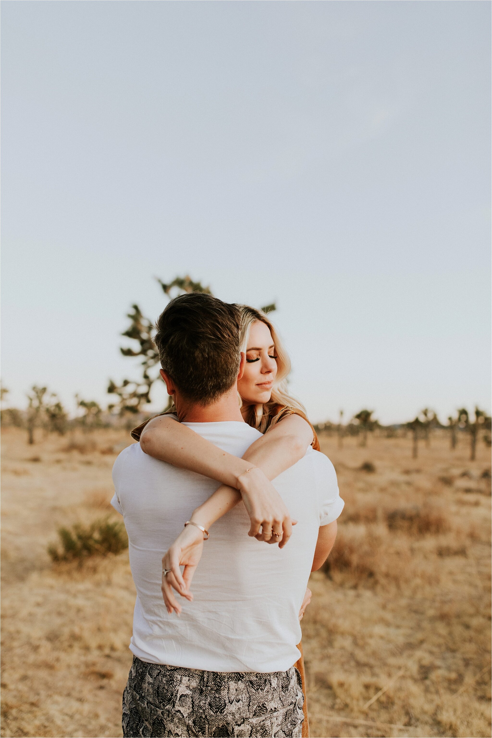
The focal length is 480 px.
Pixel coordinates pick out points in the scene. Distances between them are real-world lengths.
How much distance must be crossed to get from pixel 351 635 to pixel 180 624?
6.42m

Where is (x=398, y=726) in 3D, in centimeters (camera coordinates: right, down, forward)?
(159, 373, 497)

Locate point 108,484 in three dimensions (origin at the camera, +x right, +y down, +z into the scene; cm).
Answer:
(-483, 406, 1675)

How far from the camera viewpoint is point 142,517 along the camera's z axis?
150 centimetres

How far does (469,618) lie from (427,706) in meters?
2.39

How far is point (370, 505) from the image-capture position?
13281 mm

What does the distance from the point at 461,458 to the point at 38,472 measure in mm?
27004

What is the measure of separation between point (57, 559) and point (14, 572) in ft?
2.41

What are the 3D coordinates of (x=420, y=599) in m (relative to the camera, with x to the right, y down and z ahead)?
(2.95, 3.89, 8.05)

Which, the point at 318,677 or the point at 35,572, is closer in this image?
the point at 318,677

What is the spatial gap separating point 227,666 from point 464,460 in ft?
110

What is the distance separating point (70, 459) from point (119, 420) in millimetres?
53648

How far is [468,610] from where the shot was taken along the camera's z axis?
7508mm

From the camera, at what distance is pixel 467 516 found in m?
13.5

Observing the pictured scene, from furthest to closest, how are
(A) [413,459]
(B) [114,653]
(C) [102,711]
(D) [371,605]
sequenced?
(A) [413,459], (D) [371,605], (B) [114,653], (C) [102,711]

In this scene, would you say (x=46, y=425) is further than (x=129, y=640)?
Yes

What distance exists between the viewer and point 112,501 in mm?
1830

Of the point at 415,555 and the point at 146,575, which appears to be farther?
the point at 415,555

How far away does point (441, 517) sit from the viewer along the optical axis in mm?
11812

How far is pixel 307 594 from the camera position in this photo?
1.96 metres

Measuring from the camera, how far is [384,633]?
6.90m

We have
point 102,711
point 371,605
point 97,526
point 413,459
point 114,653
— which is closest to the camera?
point 102,711

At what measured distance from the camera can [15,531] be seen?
11.2m
